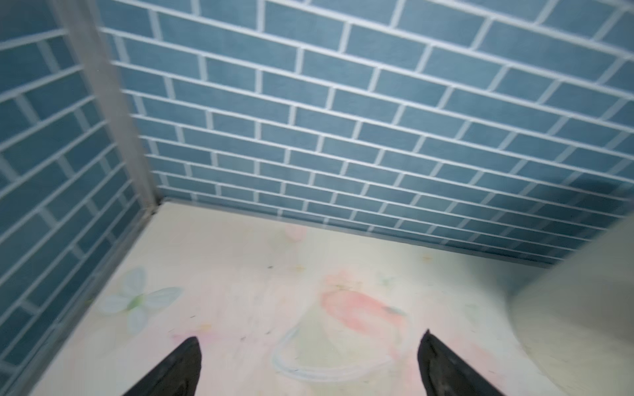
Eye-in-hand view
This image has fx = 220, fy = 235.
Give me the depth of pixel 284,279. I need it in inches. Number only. 17.8
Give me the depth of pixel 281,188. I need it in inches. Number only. 20.9
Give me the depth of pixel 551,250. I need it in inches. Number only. 24.6
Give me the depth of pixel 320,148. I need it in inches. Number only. 17.8
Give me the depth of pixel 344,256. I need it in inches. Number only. 20.3
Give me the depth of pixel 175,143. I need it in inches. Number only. 18.2
